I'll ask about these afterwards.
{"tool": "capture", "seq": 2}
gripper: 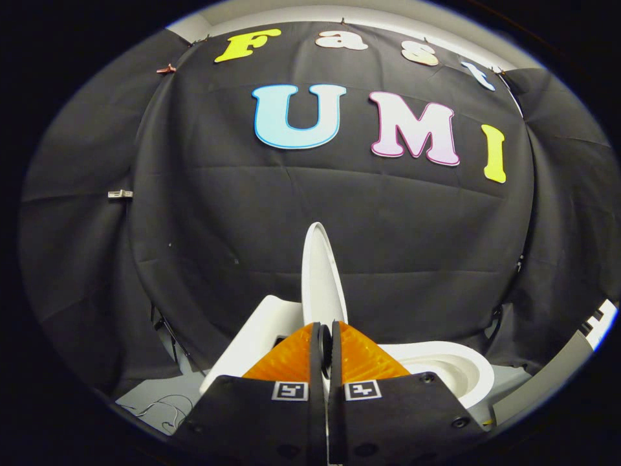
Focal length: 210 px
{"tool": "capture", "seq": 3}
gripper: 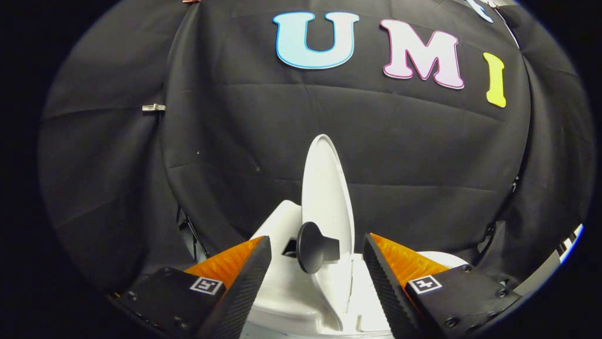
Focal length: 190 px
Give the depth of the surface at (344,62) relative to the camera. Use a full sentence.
Seen from the camera, the surface at (344,62) lies at a depth of 59.0 cm.

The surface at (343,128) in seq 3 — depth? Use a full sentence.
The estimated depth of the surface at (343,128) in seq 3 from the camera is 67.3 cm.

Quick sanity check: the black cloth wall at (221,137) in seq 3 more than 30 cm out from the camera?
yes

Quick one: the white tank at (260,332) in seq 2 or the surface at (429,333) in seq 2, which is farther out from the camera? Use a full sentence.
Of the surface at (429,333) in seq 2 and the white tank at (260,332) in seq 2, the camera is farther from the surface at (429,333) in seq 2.

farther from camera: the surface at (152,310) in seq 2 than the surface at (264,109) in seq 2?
yes

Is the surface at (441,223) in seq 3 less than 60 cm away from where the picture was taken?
no

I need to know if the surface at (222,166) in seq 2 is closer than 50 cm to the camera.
no

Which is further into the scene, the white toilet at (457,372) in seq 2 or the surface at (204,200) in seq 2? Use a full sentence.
Between the surface at (204,200) in seq 2 and the white toilet at (457,372) in seq 2, the one that lies farther from the camera is the surface at (204,200) in seq 2.

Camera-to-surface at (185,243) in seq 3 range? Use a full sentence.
The image puts the surface at (185,243) in seq 3 at a depth of 94.3 cm.

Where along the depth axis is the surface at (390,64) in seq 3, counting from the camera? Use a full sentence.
Looking through the camera, the surface at (390,64) in seq 3 is about 56.4 cm away.

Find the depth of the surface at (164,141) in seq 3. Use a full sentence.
The camera sees the surface at (164,141) in seq 3 at a depth of 70.4 cm.

